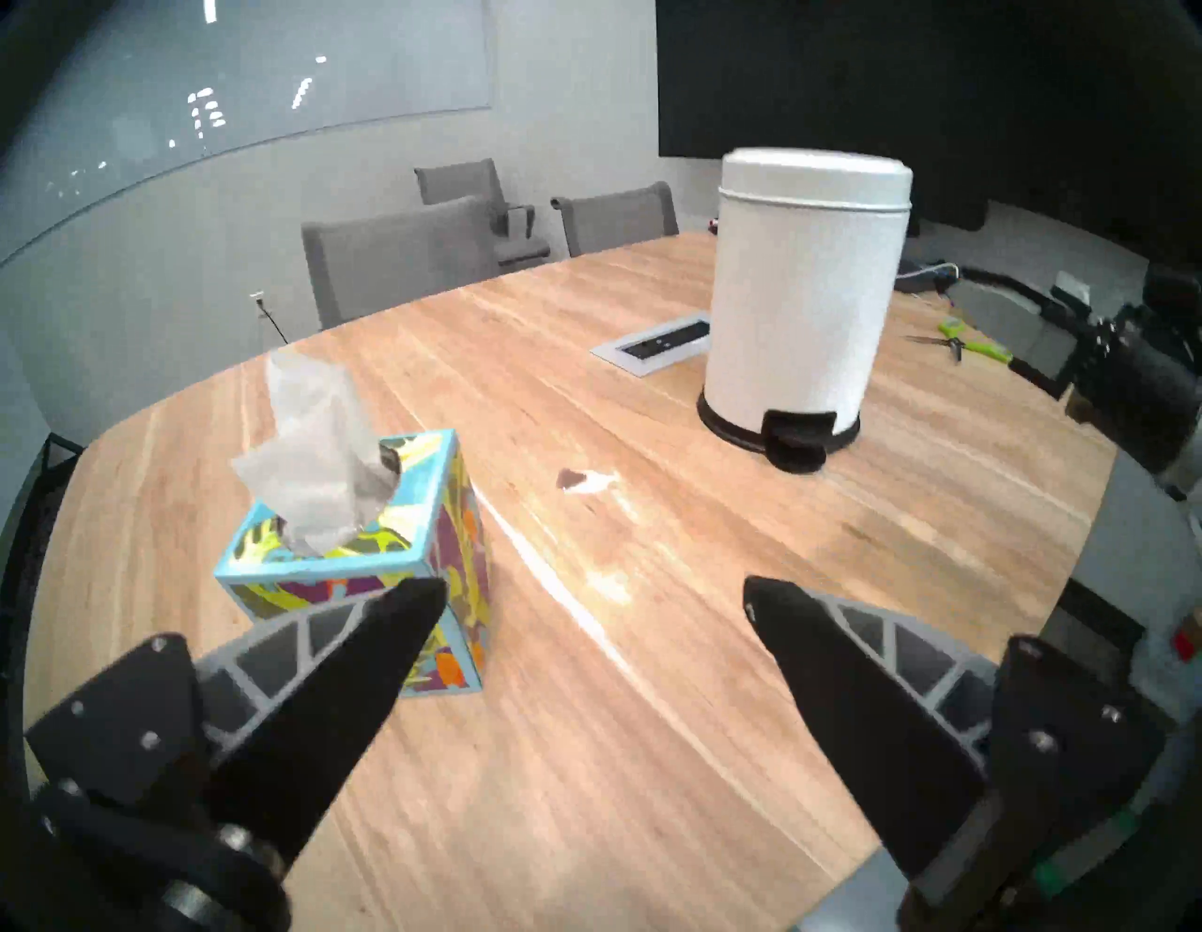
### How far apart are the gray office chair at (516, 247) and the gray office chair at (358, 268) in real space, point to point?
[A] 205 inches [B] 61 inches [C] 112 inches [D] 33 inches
[B]

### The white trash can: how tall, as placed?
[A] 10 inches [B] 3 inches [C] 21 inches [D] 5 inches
[A]

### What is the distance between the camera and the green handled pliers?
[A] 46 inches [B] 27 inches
[B]

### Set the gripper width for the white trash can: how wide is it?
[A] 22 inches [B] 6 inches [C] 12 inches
[B]

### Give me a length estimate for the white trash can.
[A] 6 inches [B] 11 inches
[B]

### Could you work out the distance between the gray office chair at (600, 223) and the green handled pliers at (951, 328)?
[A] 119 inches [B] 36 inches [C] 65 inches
[B]

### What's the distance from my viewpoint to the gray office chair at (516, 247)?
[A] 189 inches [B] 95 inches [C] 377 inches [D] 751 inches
[B]

